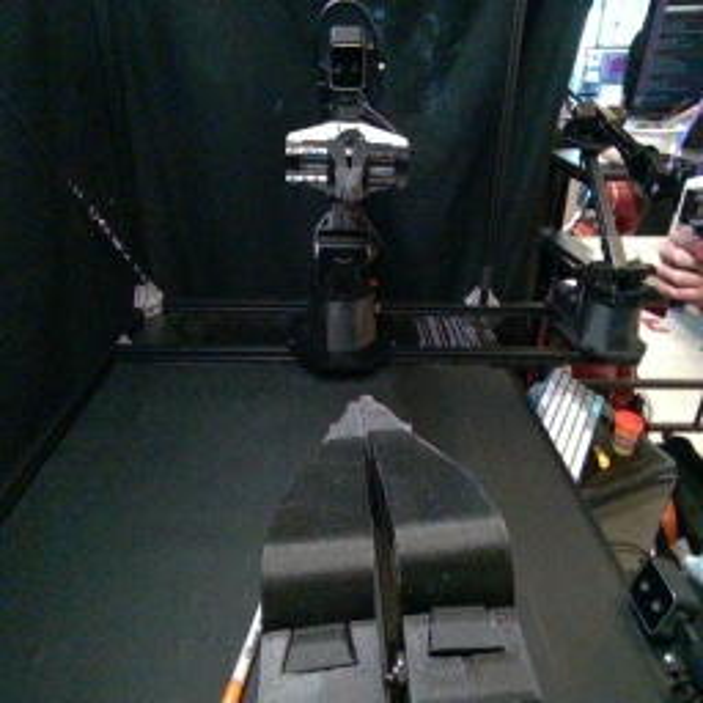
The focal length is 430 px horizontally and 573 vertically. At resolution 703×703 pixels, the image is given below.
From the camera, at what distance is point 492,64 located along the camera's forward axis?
2.624 feet

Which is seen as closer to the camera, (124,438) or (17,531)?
(17,531)

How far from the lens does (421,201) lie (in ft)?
2.945

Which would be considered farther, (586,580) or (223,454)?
(223,454)

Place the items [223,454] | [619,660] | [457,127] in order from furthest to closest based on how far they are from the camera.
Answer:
[457,127]
[223,454]
[619,660]

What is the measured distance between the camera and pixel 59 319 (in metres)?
0.672

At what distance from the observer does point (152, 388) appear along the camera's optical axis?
0.727 m

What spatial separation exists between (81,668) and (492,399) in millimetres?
617

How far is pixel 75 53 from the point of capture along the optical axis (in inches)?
27.94

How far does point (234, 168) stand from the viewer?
2.930ft

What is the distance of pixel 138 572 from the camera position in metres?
0.473

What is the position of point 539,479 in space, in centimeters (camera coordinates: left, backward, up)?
(-26.2, -59.4, -12.8)

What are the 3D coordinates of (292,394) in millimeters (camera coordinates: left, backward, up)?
(98, -725, -47)

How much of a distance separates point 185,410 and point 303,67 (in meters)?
0.535

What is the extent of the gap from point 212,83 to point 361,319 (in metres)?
0.460

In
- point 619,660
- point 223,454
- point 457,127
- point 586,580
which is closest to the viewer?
point 619,660

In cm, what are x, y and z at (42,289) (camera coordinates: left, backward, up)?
(46.2, -63.7, 7.5)

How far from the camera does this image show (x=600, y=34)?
167.9 cm

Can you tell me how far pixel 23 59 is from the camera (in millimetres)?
601

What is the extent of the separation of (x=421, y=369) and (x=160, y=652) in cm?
53.2

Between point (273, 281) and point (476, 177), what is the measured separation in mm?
470

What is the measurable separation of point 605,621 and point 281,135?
804 millimetres

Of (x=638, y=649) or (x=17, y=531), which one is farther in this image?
(x=17, y=531)
